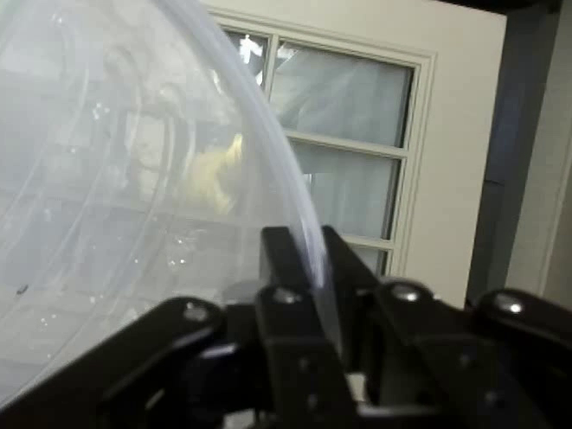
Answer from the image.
### If you measured straight from the point at x=511, y=38 to the point at x=356, y=180 with a ruler, what would you get?
97cm

### Answer this for the image: the point at x=279, y=293 closer to the camera than the point at x=511, y=38? Yes or no?
yes

### camera to the point at x=356, y=180 distance pls
133cm

### What's the camera depth reading for the point at x=466, y=86?
134cm

### The point at x=567, y=18 — depth?
186cm

### Which sits further from the lens, the point at x=215, y=419 or the point at x=289, y=420?
the point at x=215, y=419

